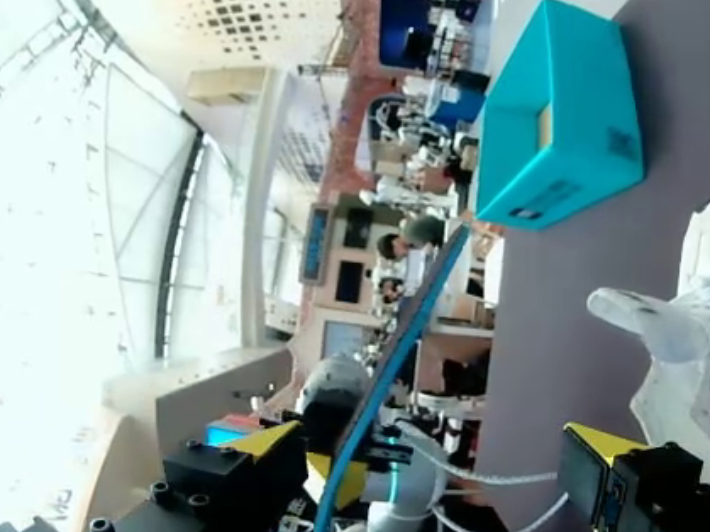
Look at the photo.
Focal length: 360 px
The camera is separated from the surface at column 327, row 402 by 0.32 metres.
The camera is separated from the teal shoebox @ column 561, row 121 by 0.34 metres.
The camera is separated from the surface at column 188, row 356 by 7.19 metres.
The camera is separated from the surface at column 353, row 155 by 6.82 metres.
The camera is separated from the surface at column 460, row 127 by 4.50 metres.
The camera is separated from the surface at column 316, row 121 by 6.88 metres.
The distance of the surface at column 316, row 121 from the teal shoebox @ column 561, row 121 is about 7.19 metres.
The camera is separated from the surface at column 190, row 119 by 7.47 metres.
